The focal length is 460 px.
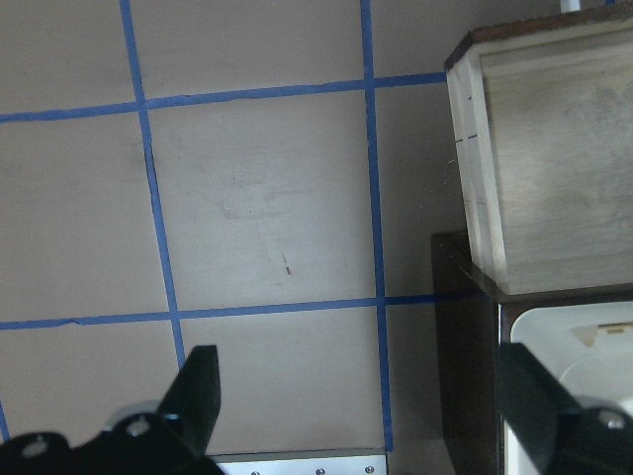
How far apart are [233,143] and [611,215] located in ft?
1.179

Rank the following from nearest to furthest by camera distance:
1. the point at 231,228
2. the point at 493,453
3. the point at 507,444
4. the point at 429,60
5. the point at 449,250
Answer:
the point at 507,444 < the point at 493,453 < the point at 449,250 < the point at 429,60 < the point at 231,228

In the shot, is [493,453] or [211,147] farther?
[211,147]

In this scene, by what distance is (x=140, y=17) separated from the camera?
1.539 ft

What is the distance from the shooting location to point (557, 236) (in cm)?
37.4

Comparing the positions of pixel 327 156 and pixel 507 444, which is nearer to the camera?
pixel 507 444

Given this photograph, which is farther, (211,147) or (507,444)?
(211,147)

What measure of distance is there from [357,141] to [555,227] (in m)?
0.212

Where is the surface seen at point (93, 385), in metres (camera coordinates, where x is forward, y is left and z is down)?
(0.563, 0.282, 0.182)

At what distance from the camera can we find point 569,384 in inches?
9.15

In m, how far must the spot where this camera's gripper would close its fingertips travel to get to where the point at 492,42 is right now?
0.235

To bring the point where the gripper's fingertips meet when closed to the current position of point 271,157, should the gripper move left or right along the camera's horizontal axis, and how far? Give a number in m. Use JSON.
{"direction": "left", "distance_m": 0.068}

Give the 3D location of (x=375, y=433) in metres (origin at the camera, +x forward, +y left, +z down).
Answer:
(0.565, -0.062, 0.241)

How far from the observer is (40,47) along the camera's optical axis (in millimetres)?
478

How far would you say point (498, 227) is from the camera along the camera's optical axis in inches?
13.01

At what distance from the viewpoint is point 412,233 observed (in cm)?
50.9

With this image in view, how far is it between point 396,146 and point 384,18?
12.8 cm

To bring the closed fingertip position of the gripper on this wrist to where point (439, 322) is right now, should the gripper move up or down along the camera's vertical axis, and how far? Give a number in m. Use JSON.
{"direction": "down", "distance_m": 0.056}

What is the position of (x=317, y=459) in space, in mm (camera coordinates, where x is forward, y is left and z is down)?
(567, 8, 274)

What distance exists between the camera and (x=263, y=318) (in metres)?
0.536

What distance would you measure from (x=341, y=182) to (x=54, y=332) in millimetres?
384

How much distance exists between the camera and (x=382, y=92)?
47.8cm

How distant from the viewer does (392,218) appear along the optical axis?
19.91 inches

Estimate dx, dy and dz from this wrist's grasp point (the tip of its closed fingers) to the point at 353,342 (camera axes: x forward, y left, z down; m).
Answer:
(0.380, -0.022, 0.086)

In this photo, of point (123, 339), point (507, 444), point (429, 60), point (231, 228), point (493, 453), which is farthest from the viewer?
point (123, 339)

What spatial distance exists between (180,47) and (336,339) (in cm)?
35.9

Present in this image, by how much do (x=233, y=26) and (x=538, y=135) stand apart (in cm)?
31.0
